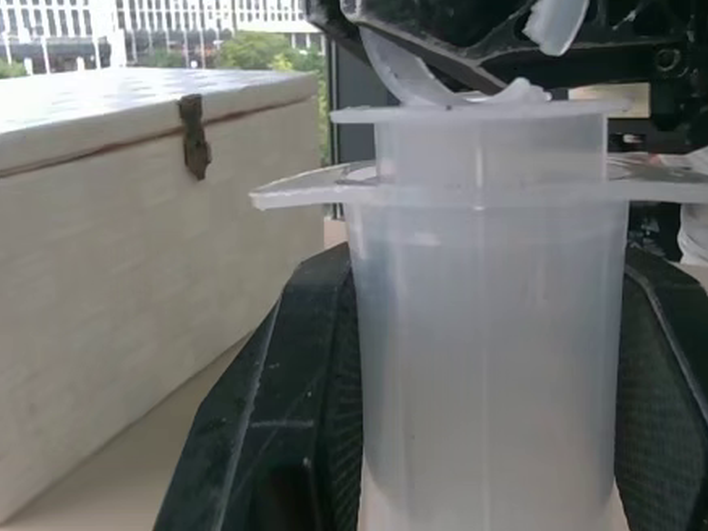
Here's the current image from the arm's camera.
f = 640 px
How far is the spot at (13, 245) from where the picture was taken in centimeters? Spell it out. twenty-five centimetres
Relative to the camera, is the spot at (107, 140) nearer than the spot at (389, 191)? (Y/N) N
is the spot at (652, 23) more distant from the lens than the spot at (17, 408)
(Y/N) N
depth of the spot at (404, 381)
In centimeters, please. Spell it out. eight centimetres
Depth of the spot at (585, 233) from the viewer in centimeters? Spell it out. seven centimetres
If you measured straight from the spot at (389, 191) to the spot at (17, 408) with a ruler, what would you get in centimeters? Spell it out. twenty-four centimetres
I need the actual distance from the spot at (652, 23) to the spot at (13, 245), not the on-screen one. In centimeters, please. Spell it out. twenty-three centimetres
